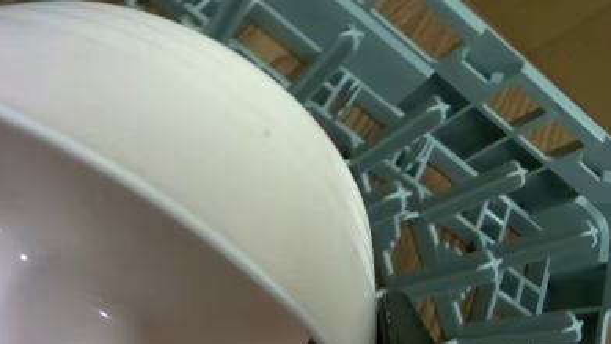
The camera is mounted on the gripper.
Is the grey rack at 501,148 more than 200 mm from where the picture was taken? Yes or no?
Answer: yes
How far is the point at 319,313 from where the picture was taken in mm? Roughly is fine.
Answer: approx. 71 mm
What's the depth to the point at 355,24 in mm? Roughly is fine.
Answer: approx. 278 mm
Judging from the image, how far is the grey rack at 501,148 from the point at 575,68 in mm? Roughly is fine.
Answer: approx. 180 mm
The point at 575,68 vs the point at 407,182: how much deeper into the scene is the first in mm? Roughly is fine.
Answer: approx. 115 mm
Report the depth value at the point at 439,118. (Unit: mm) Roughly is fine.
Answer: approx. 230 mm
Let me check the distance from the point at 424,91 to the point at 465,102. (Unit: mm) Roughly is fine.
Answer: approx. 25 mm
